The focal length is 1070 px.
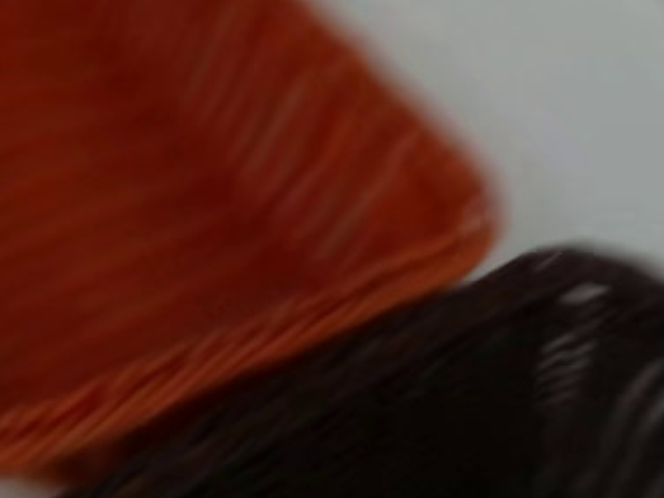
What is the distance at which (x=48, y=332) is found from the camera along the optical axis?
1.347 feet

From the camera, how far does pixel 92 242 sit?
0.439m

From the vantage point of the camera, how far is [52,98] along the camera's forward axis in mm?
486

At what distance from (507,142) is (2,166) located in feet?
0.745

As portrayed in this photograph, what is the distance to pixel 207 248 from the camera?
447 mm

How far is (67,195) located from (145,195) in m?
0.033

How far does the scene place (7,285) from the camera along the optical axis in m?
0.421

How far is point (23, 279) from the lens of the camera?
42.3 centimetres

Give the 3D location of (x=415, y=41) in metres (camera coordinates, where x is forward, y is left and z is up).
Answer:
(0.537, -0.041, 0.102)

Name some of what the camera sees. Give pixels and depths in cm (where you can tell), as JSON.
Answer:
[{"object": "orange basket", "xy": [43, 159], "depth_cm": 46.3}, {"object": "brown basket", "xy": [431, 493]}]

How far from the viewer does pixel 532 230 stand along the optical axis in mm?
470

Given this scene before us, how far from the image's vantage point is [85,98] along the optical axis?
0.489 meters

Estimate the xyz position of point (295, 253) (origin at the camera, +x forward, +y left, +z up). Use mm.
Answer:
(447, 15, -2)

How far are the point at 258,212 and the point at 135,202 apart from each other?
5.3cm

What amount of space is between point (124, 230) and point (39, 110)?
7.9cm
